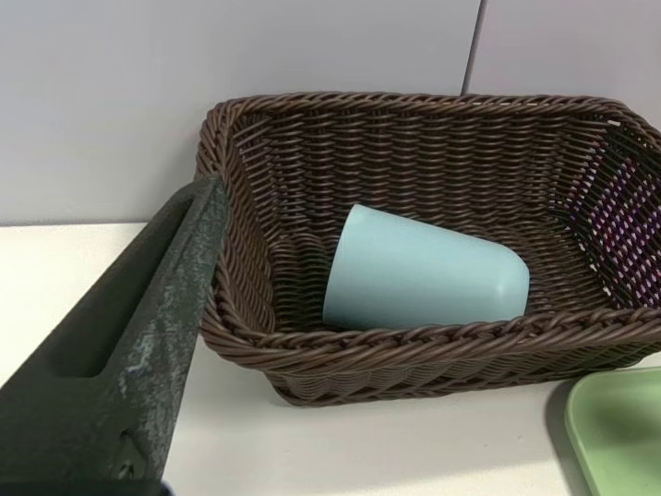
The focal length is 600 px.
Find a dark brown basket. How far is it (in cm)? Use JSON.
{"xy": [542, 172], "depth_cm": 44.5}
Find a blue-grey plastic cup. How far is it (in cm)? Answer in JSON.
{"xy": [419, 273], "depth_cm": 31.2}
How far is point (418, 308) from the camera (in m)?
0.313
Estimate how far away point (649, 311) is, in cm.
28.4
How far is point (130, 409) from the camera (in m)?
0.074
